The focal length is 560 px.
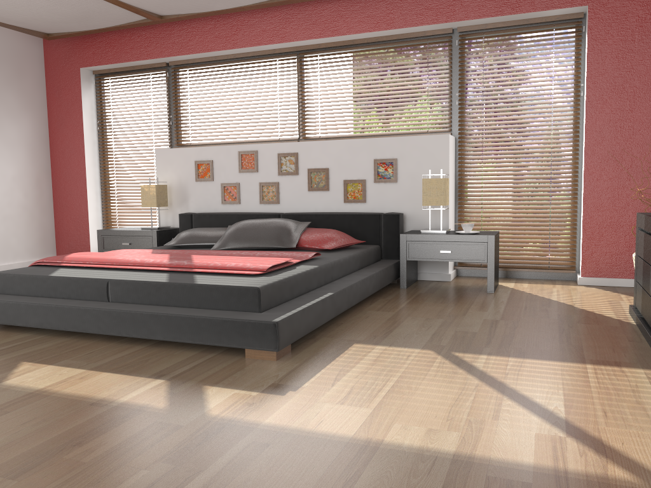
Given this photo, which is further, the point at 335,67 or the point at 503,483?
the point at 335,67

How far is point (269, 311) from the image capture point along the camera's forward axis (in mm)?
2742

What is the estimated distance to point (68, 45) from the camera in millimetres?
6017

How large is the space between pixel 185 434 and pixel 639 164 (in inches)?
151

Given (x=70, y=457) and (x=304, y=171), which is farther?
(x=304, y=171)

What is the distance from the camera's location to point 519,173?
465 centimetres

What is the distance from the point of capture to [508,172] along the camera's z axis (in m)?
4.69

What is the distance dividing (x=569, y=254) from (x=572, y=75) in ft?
4.67

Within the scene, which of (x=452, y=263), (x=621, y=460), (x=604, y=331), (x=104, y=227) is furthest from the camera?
(x=104, y=227)

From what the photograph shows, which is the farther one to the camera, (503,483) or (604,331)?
(604,331)

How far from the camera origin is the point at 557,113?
455 centimetres

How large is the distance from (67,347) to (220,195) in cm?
275

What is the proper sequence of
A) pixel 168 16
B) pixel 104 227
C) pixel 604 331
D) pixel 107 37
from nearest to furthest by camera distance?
1. pixel 604 331
2. pixel 168 16
3. pixel 107 37
4. pixel 104 227

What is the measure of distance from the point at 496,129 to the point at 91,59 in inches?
165

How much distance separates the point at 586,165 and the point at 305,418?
3365mm

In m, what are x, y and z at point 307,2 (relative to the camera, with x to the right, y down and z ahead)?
(-0.16, -2.14, 4.99)

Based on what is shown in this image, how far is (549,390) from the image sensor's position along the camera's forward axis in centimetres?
213

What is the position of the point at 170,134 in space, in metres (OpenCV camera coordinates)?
(-1.63, -1.15, 5.90)

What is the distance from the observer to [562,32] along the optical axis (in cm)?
443

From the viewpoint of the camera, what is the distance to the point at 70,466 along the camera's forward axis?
5.26 ft

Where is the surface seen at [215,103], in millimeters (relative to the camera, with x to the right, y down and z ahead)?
(-1103, -1408, 5637)

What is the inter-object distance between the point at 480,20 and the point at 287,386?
3.56 metres

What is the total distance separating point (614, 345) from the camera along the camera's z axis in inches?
107
